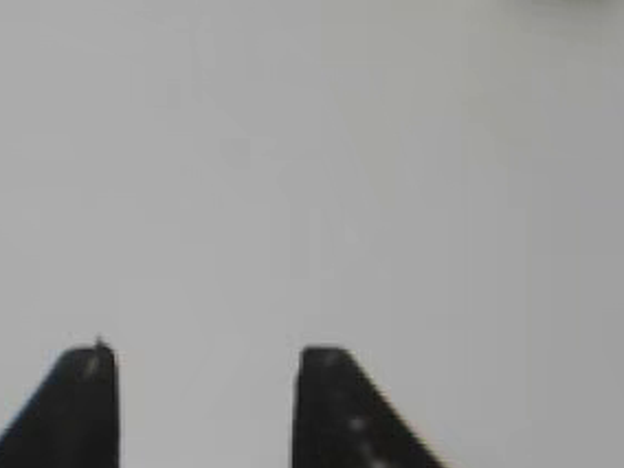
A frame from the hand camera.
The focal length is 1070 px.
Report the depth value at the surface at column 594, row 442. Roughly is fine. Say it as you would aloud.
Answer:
thirty-seven centimetres
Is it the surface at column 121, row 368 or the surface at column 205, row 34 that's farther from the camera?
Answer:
the surface at column 205, row 34
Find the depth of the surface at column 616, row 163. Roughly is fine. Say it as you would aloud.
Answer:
forty-five centimetres
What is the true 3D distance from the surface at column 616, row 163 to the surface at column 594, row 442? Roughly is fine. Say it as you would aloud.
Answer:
twelve centimetres
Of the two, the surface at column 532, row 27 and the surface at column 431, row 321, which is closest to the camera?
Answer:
the surface at column 431, row 321
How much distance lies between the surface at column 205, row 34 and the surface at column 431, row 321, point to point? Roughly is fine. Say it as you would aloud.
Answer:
seventeen centimetres
